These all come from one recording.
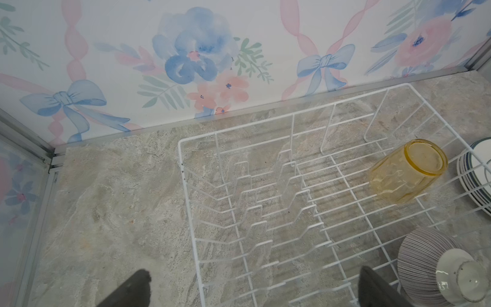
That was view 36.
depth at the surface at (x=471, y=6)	47.3 cm
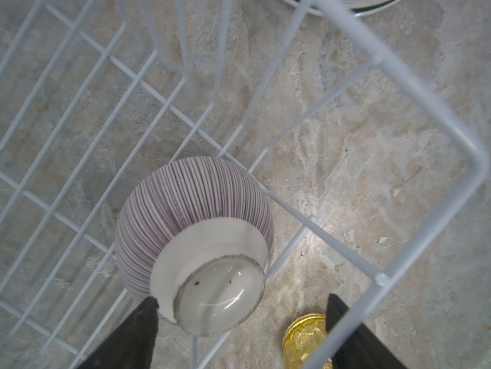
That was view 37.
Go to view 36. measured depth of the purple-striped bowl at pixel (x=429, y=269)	27.1 cm
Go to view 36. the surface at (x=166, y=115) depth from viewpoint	50.5 cm
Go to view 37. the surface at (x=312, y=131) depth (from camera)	18.1 cm
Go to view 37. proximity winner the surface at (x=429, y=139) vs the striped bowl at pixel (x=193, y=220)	the striped bowl at pixel (x=193, y=220)
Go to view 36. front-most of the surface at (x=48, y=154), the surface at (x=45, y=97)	the surface at (x=45, y=97)
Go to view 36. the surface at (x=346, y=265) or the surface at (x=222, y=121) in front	the surface at (x=346, y=265)
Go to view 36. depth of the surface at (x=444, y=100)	52.8 cm
